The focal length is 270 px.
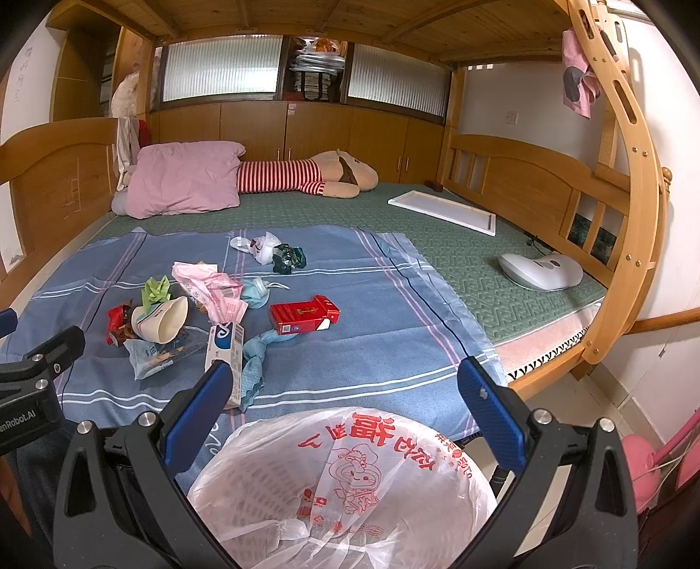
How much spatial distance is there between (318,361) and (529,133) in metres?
1.487

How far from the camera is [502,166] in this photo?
3.856 ft

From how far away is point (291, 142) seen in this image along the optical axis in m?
1.371

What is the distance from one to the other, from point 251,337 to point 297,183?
0.941 metres

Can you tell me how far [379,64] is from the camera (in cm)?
125.6

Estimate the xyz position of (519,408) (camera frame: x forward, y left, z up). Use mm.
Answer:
(68, -56, -40)

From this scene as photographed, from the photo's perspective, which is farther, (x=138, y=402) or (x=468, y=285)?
(x=468, y=285)

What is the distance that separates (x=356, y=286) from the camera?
552 millimetres

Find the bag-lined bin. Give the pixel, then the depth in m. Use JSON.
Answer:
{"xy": [345, 481], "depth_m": 0.273}

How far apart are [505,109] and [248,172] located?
56.92 inches

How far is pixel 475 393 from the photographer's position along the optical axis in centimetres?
8.8

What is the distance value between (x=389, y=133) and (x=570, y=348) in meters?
1.532

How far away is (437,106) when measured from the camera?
58.74 inches

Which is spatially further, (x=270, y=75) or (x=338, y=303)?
(x=270, y=75)

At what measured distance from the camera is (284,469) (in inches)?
10.07

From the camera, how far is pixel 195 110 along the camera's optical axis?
1094 millimetres

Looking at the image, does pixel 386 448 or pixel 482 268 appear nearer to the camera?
pixel 386 448

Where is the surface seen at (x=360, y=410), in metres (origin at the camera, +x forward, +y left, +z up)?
(0.252, -0.013, -0.128)
